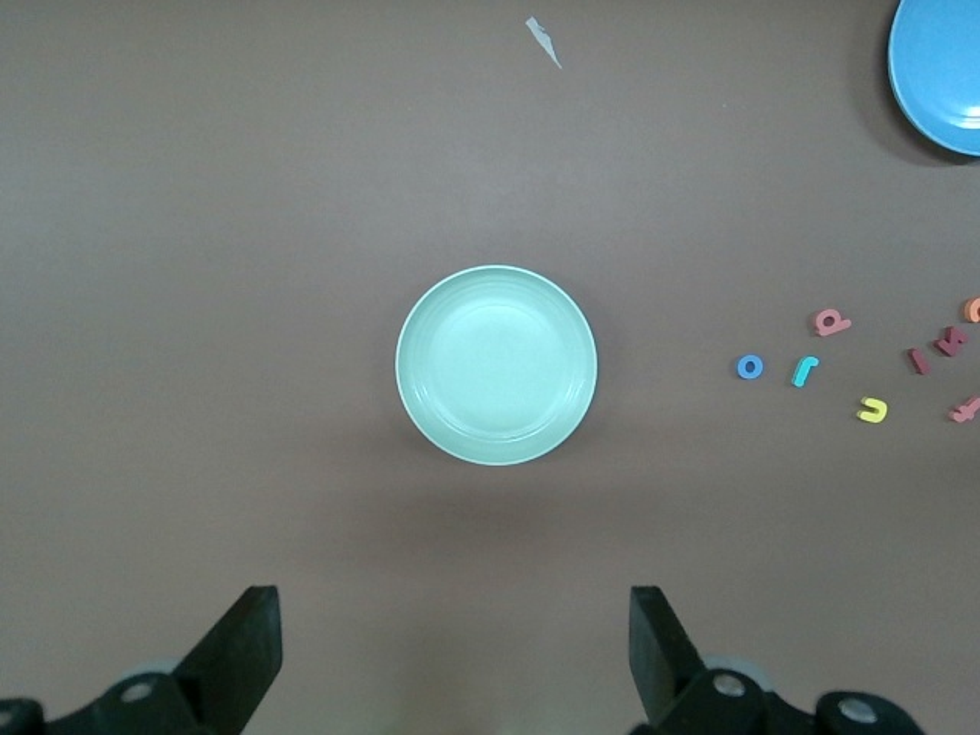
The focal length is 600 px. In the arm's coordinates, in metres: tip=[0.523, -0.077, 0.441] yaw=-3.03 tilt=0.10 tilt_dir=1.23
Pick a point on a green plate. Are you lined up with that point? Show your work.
Green plate: pixel (495, 359)
Going straight down, the gripper lands at: (503, 358)
Gap right in the picture ≈ -0.007 m
Gap up in the picture ≈ 0.000 m
Picture right, in the arm's axes = (cos(yaw), sin(yaw)) = (cos(-3.03), sin(-3.03)) = (-0.994, -0.111)
Picture up, in the arm's axes = (-sin(yaw), cos(yaw)) = (0.111, -0.994)
Move = gap right × picture right + gap up × picture up = -0.007 × (-0.994, -0.111) + 0.000 × (0.111, -0.994) = (0.007, 0.001) m
Goal = tip + move = (0.523, -0.077) + (0.007, 0.001) = (0.530, -0.076) m
Distance to move = √(0.007² + 0.001²) = 0.007 m
Lined up (within 0.02 m)? 0.007 < 0.02, so yes
